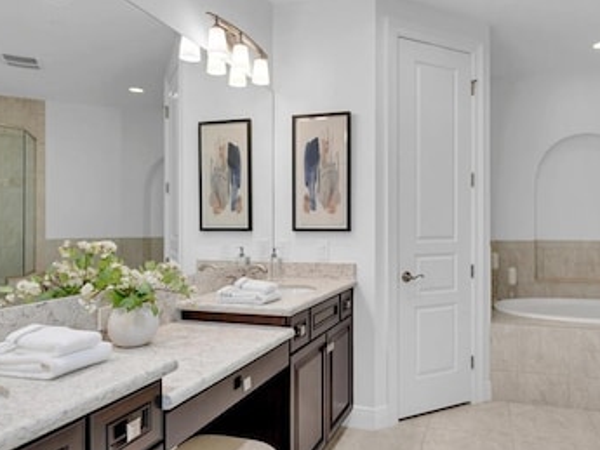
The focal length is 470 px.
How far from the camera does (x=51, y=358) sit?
117 cm

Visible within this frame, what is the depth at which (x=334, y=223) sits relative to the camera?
2.87m

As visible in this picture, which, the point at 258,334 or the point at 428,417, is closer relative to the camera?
the point at 258,334

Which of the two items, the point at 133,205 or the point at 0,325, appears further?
the point at 133,205

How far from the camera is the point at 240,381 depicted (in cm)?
166

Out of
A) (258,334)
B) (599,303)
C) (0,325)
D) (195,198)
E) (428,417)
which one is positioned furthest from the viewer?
(599,303)

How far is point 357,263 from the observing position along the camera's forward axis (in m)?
2.85

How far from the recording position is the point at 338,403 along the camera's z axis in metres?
2.57

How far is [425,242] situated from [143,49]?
190 centimetres

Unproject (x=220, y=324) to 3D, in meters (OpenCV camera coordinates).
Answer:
(-0.33, 0.43, 2.09)

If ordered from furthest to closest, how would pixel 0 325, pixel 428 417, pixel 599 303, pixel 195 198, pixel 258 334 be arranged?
pixel 599 303, pixel 428 417, pixel 195 198, pixel 258 334, pixel 0 325

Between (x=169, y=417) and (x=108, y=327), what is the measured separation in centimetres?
44

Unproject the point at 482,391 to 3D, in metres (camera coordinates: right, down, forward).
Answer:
(1.30, 1.18, 3.11)

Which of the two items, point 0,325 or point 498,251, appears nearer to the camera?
point 0,325

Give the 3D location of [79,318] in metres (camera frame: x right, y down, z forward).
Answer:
(-0.75, 0.33, 1.76)

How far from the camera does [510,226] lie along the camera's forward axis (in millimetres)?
4264

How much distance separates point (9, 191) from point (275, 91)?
1865mm

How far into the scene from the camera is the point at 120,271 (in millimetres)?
1631

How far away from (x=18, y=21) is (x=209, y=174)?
3.54 ft

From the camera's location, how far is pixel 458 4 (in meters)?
2.91

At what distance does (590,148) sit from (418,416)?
3023 millimetres

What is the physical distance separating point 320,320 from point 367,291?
56 cm

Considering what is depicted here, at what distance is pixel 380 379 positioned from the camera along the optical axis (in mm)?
2803
